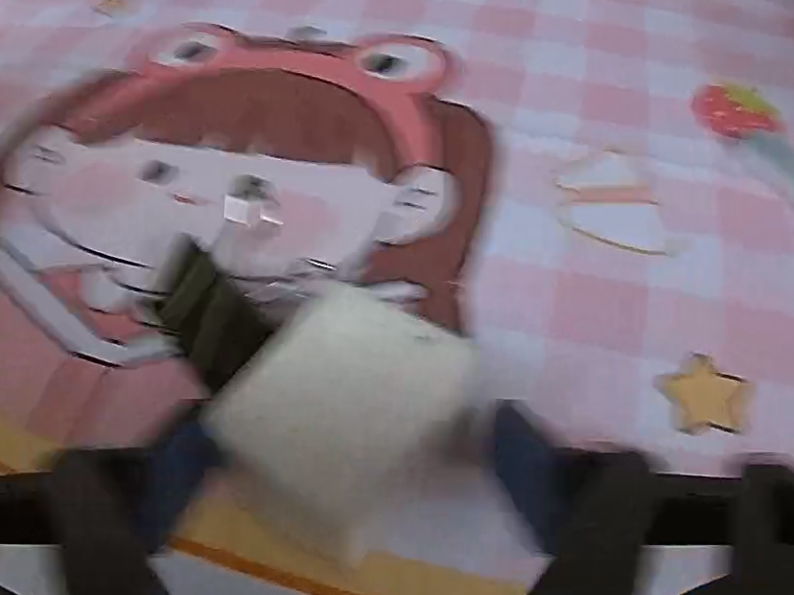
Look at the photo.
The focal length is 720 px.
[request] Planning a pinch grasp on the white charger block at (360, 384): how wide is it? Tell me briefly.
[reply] About 0.043 m, judging by the image.
